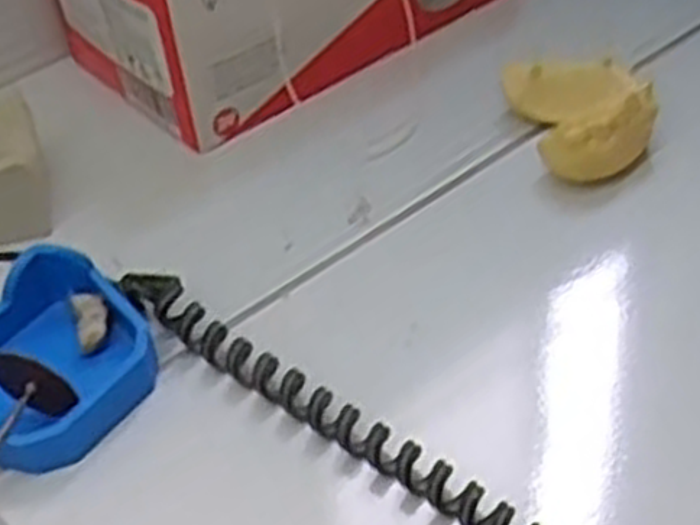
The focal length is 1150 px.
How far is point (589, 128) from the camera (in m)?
0.454
